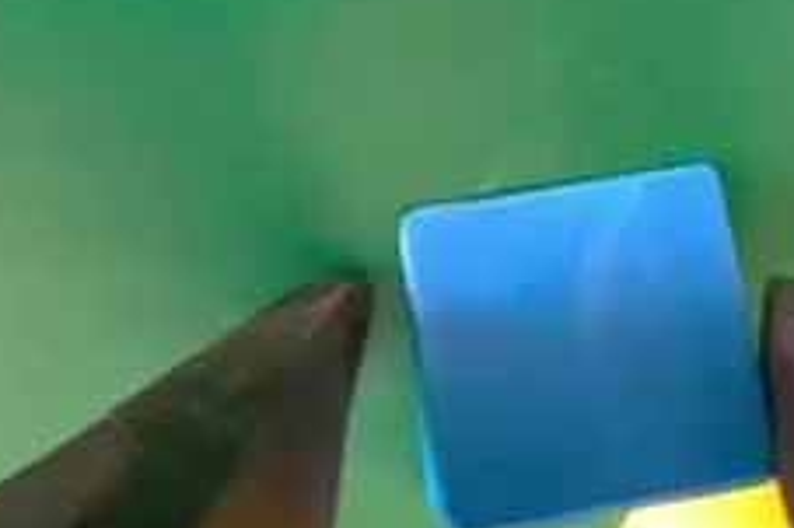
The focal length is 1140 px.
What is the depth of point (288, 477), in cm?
8.2
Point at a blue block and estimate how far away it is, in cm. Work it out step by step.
Pixel: (596, 414)
Edges: (422, 374), (750, 324)
Span in pixels = sqrt((750 - 422)^2 + (374 - 324)^2) = 332 px
Actual span: about 2.7 cm
Depth = focal length * actual span / span in pixels = 1140 * 2.7 / 332 = 9.3 cm
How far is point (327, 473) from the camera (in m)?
0.094
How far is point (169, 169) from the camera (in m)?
0.084
